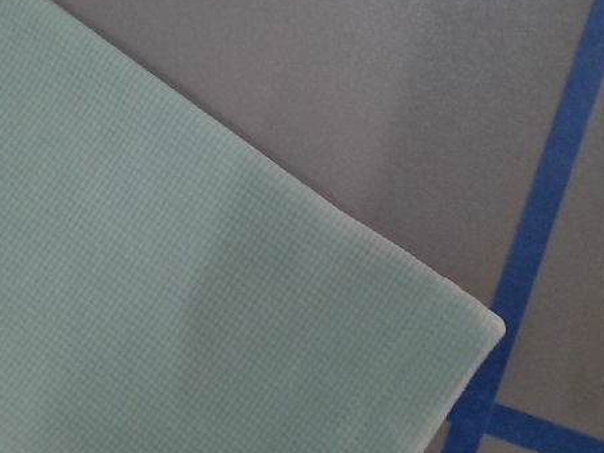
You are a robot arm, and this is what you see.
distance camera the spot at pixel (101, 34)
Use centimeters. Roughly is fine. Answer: around 20 cm
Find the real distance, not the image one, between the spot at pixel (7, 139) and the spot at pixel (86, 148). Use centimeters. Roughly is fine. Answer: around 3 cm
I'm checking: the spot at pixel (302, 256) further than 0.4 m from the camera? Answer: no
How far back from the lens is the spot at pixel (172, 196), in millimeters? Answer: around 200 mm
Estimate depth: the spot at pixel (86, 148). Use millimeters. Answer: around 203 mm
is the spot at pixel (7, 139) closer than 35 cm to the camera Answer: yes
